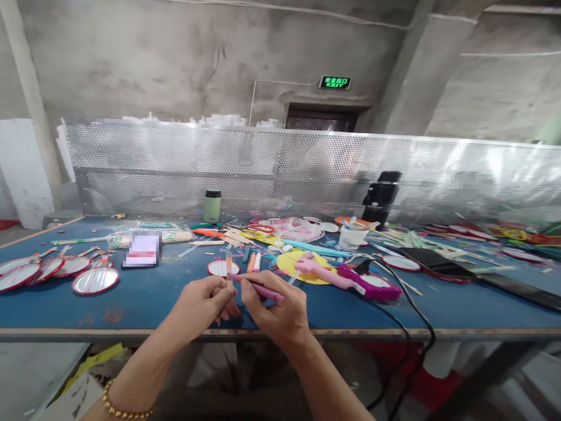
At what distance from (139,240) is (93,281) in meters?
0.18

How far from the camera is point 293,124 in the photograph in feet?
8.40

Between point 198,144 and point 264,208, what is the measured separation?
1.819 ft

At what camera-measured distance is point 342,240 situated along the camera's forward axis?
2.220ft

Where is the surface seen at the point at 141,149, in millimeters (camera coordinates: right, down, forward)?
(-528, -324, 586)

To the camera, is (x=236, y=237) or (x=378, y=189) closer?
(x=236, y=237)

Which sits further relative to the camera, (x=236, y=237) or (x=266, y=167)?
(x=266, y=167)

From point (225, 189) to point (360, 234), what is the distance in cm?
57.5

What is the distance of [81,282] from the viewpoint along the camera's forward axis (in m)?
0.23

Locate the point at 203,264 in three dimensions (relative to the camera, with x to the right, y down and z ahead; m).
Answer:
(-0.177, 0.172, 0.400)

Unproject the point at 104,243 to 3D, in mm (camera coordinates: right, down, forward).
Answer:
(-495, 127, 392)

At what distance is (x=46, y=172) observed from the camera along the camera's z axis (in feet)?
4.85

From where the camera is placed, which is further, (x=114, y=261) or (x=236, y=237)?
(x=236, y=237)

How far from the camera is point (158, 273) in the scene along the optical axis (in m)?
0.33

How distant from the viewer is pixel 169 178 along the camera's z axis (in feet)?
2.26

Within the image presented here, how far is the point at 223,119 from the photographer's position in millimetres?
2079

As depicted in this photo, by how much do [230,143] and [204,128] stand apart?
13.2cm

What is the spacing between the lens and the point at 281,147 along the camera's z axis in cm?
87.1

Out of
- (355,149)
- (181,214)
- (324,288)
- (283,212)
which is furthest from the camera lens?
(283,212)

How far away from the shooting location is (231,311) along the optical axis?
0.884ft

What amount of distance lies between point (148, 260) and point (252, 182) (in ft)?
2.24

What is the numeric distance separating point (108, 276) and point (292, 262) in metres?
0.41

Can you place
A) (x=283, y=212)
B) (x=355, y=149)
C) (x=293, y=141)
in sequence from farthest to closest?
(x=283, y=212) → (x=355, y=149) → (x=293, y=141)
